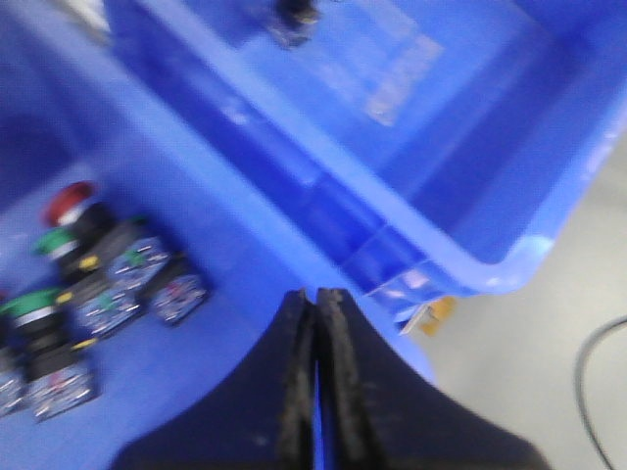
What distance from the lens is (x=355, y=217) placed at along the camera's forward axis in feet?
0.860

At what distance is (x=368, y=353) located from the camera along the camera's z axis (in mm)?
82

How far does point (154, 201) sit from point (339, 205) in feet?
0.381

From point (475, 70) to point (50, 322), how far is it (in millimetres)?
424

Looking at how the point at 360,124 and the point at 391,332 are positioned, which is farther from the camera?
the point at 360,124

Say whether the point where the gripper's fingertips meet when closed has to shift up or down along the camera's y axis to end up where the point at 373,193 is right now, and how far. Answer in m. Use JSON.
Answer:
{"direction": "up", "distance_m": 0.044}

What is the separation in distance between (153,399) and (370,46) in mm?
364

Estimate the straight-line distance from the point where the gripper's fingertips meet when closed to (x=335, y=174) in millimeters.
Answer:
132

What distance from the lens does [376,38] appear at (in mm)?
481

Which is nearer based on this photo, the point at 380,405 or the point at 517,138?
the point at 380,405

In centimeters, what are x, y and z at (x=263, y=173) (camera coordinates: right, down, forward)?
(-2.9, -2.4, 27.6)

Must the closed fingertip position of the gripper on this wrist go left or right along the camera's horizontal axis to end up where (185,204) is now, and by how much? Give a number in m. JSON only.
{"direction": "left", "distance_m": 0.067}

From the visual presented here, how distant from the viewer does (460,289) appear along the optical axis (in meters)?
0.239

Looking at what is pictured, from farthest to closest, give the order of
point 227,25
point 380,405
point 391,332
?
point 227,25 > point 391,332 > point 380,405

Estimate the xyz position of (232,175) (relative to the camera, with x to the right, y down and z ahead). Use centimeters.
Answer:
(-3.8, -1.8, 22.3)

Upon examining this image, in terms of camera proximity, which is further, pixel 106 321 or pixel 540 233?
pixel 106 321

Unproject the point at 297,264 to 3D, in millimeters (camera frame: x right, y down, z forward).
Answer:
(-7, 22, 215)

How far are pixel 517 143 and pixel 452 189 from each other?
0.089 metres

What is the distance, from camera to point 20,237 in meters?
0.328

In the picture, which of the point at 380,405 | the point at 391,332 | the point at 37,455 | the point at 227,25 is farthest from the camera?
the point at 227,25

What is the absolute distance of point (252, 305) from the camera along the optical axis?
31.0 centimetres

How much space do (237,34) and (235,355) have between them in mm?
272

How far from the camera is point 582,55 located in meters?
0.504

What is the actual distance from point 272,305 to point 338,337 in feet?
0.637

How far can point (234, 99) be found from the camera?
0.251m

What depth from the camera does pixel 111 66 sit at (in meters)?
0.223

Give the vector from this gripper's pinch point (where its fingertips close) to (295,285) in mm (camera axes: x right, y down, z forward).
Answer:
(-8, 0, 109)
